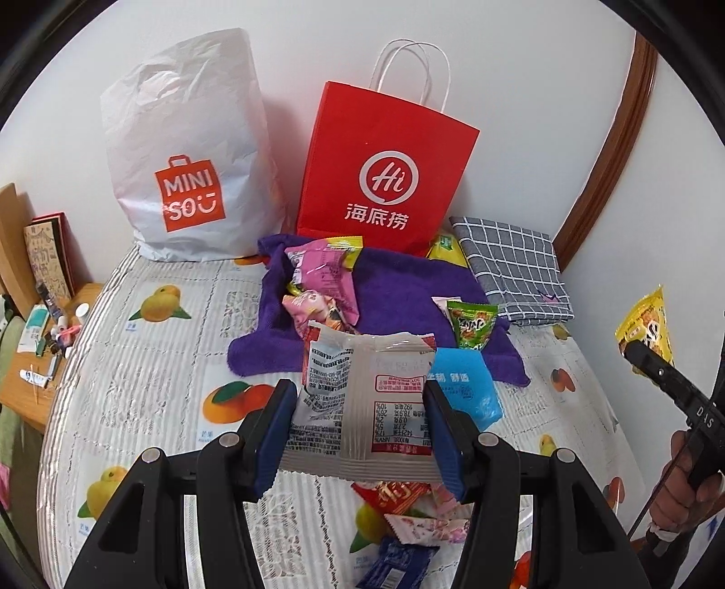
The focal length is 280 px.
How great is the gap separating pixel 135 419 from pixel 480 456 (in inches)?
11.01

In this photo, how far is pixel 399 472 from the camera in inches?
3.42

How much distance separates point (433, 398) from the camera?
94mm

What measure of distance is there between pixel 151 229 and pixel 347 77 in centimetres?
36.4

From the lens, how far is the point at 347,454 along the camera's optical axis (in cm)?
9.0

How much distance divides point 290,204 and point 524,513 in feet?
1.890

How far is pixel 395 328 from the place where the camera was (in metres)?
0.367

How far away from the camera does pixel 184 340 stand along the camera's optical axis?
26.7 centimetres

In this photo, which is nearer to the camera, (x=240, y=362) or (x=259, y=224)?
(x=240, y=362)

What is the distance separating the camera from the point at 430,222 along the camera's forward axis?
16.39 inches

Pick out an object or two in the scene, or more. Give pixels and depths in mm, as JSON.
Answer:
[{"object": "pink packet", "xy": [321, 272], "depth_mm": 321}, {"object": "white snack packet", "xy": [363, 408], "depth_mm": 96}, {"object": "bed", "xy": [150, 363], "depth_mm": 233}, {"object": "white plastic bag", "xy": [190, 150], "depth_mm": 236}, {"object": "purple towel", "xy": [398, 290], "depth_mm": 426}, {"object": "blue tissue pack", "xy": [467, 388], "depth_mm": 248}]

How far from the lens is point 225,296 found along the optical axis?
328mm

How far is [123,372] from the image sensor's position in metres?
0.213

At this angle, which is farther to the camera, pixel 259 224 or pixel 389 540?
pixel 259 224

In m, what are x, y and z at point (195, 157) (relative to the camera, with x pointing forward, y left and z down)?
(0.245, 0.187, -0.181)

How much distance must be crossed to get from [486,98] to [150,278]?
2.058 feet

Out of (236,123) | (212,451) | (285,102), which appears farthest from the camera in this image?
(285,102)

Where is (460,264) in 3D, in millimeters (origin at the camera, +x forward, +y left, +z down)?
(478, -188, -91)
